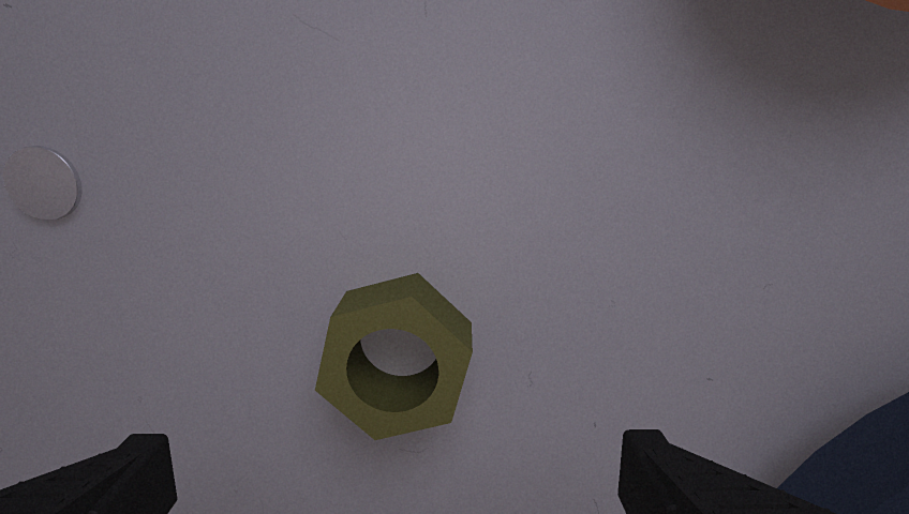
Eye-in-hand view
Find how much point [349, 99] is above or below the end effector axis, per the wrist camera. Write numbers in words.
Seven centimetres up.
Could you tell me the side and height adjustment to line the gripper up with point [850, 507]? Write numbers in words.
Fourteen centimetres right; five centimetres down.
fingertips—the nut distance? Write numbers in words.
Five centimetres.
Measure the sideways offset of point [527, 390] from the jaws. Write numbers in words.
Four centimetres right.
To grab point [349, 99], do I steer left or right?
Left.
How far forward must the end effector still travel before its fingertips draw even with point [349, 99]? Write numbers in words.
Six centimetres.
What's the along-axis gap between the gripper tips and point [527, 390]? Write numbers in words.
Six centimetres.
